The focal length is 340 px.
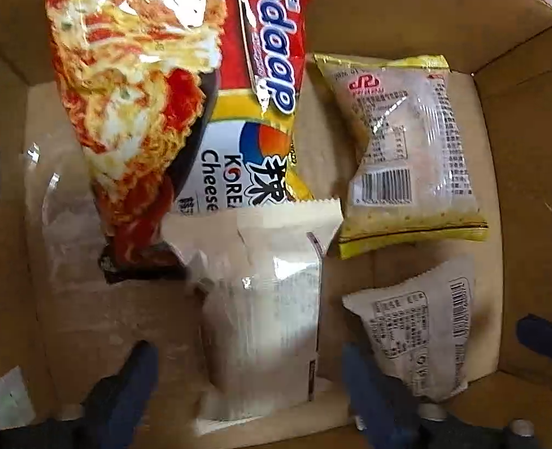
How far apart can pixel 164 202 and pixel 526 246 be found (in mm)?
217

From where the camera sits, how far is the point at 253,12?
0.096 metres

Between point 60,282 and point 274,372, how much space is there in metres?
0.111

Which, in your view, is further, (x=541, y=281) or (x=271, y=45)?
(x=541, y=281)

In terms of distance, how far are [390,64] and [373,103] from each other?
0.097 ft

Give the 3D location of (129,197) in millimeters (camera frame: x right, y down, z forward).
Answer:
(-49, -10, 107)

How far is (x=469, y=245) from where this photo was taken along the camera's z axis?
0.188 meters

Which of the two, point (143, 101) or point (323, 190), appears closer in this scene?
point (143, 101)

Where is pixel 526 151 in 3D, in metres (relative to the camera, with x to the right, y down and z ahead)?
(0.164, -0.052, 0.174)

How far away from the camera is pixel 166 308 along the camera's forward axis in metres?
0.151

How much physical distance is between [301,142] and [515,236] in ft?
0.520

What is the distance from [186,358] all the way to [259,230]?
8.3 centimetres

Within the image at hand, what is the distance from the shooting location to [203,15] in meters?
0.091

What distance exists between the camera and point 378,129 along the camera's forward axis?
146 millimetres

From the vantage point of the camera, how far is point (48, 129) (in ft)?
0.461

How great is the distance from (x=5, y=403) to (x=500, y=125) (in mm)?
320

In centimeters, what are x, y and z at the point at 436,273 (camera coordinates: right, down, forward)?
(8.4, 2.4, 16.2)

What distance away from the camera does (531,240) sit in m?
0.176

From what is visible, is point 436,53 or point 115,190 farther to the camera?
point 436,53

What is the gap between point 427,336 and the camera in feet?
0.501

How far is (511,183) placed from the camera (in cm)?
18.9
